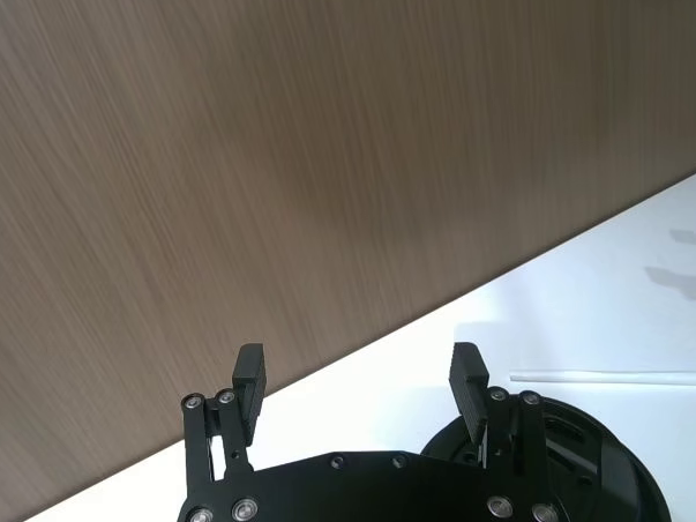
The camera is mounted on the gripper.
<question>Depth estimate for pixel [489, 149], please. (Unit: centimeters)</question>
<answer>Pixel [489, 149] appears at a camera distance of 44.4 cm.</answer>
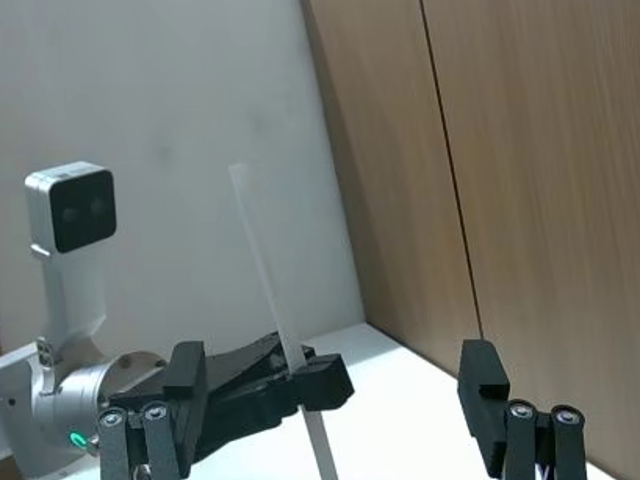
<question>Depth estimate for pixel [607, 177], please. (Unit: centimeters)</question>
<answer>Pixel [607, 177] appears at a camera distance of 43.4 cm.</answer>
